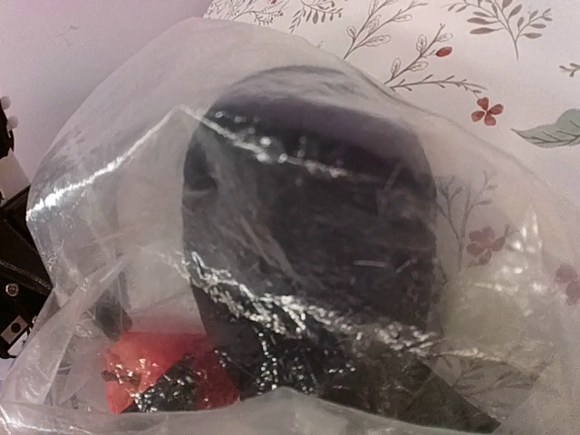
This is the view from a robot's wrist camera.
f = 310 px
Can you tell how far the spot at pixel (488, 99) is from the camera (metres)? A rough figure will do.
The spot at pixel (488, 99) sits 0.10 m from the camera.
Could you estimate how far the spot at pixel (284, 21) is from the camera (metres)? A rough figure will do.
Along the camera's viewing axis, the spot at pixel (284, 21) is 0.22 m out.
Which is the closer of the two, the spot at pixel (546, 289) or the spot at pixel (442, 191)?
Of the spot at pixel (546, 289) and the spot at pixel (442, 191), the one in front from the camera's view is the spot at pixel (546, 289).
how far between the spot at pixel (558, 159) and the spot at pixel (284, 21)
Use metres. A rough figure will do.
A straight line from the spot at pixel (558, 159) to the spot at pixel (284, 21) would be 0.23 m long.
